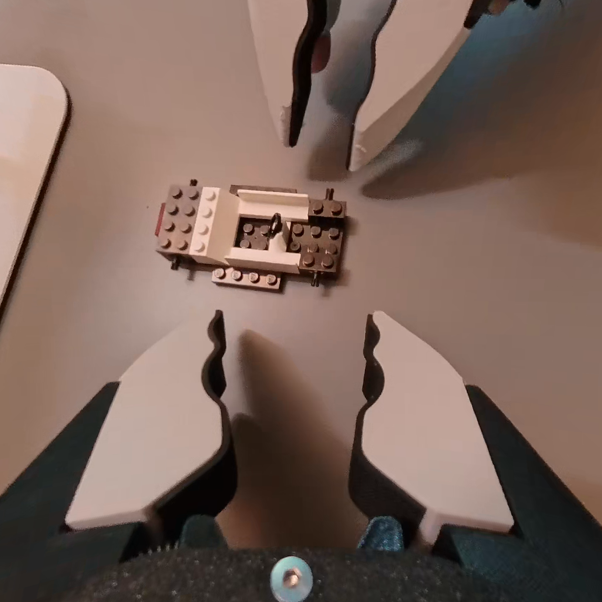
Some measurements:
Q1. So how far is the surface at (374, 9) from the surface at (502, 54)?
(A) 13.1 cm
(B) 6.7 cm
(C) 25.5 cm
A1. (B) 6.7 cm

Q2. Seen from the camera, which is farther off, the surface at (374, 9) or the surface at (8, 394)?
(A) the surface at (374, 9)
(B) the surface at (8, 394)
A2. (A) the surface at (374, 9)

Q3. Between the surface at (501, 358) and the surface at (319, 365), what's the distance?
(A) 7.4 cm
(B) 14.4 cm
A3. (A) 7.4 cm

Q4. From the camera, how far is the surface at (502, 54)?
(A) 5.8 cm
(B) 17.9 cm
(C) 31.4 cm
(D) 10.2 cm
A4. (B) 17.9 cm

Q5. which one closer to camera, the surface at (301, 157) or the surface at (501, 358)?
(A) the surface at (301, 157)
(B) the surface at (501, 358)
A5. (B) the surface at (501, 358)

